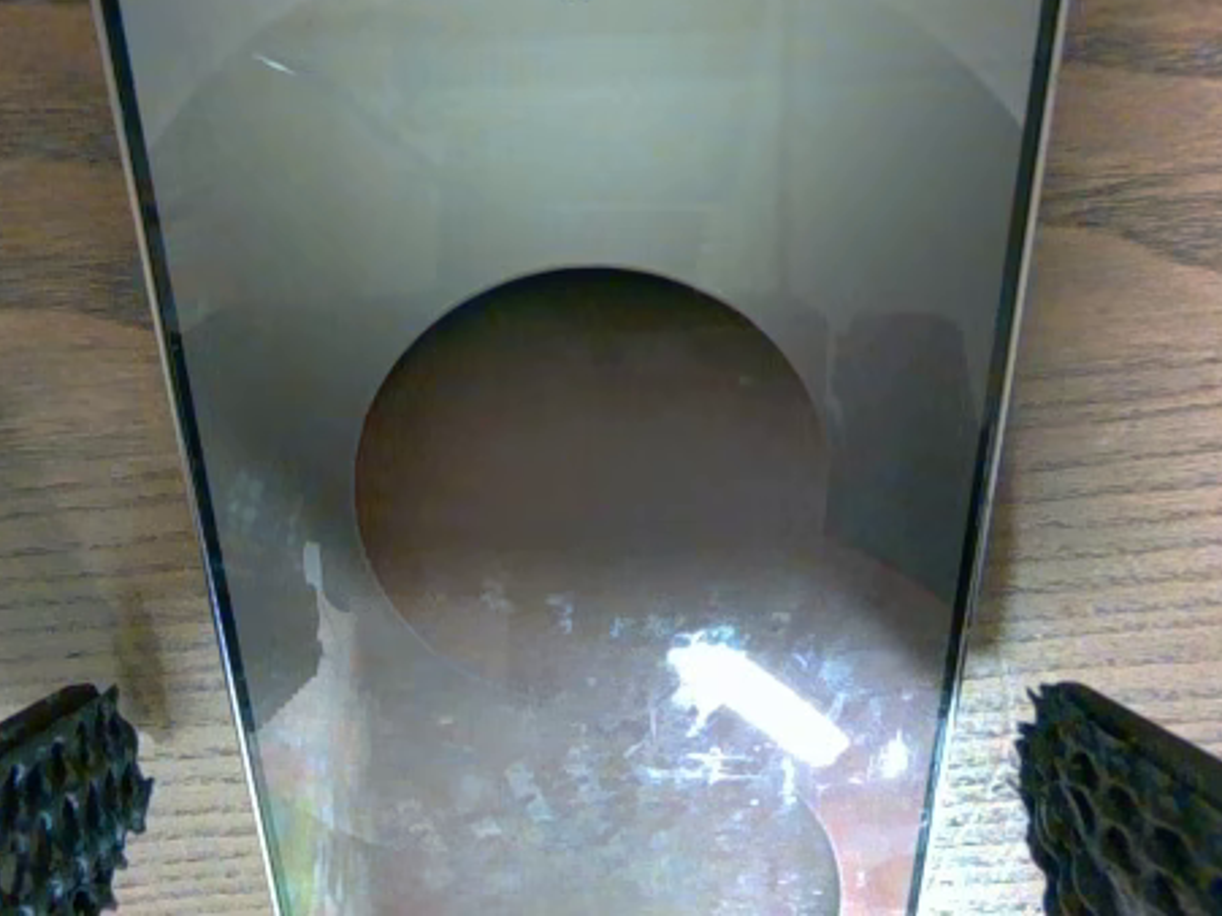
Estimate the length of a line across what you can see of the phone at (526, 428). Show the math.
True span: about 7.7 cm
Edge pixels: (180, 428), (1001, 428)
Span in pixels = 1001 - 180 = 821 px
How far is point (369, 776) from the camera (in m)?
0.096
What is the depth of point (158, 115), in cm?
7.1
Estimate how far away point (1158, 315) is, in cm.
9.0
